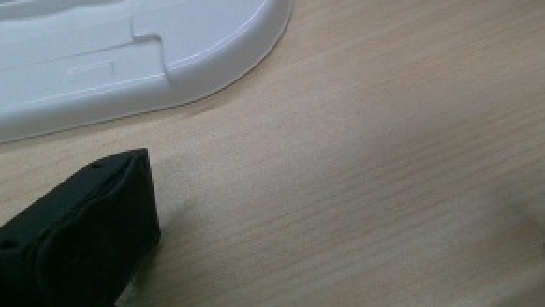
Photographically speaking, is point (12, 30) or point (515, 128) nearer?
point (515, 128)

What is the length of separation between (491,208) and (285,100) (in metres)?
0.061

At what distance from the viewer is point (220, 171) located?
10.8 cm

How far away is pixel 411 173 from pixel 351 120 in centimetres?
2.2

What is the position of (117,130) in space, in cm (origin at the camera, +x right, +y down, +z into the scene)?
(-4.2, -0.7, 11.6)

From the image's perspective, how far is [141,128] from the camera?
11.6 centimetres

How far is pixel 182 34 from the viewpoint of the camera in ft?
0.374

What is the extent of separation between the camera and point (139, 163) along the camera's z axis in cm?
8.4

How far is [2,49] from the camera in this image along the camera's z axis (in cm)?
12.3

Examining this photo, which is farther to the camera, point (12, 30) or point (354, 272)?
point (12, 30)

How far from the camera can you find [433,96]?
11.1 centimetres

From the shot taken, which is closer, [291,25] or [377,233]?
[377,233]

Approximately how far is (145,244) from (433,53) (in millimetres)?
94

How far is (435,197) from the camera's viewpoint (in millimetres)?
99

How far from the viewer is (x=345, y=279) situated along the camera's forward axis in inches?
3.71

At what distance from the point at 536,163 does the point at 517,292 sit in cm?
3.4

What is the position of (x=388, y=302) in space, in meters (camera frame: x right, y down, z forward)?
(0.027, 0.034, 0.091)

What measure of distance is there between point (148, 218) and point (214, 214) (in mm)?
21

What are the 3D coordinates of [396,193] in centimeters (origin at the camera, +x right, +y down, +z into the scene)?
(3.2, 1.0, 10.1)

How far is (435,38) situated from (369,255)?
0.069m

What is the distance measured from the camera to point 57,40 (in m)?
0.121
